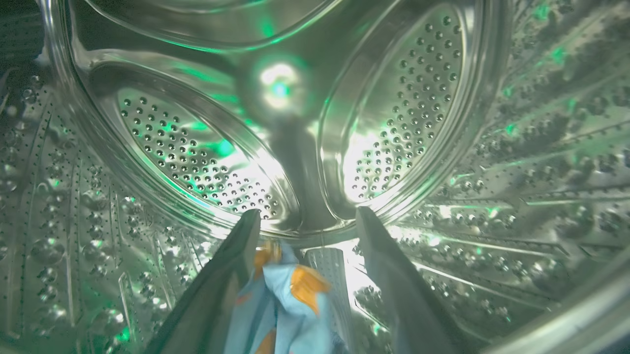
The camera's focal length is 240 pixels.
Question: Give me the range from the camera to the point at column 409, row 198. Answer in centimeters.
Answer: 35.5 cm

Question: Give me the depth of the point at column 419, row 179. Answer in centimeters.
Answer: 34.4 cm

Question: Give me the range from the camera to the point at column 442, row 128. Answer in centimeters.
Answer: 30.6 cm

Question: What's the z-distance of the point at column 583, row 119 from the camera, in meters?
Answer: 0.219 m

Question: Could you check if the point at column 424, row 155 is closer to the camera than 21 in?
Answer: yes

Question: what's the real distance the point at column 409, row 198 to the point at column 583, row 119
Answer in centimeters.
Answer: 20.4 cm

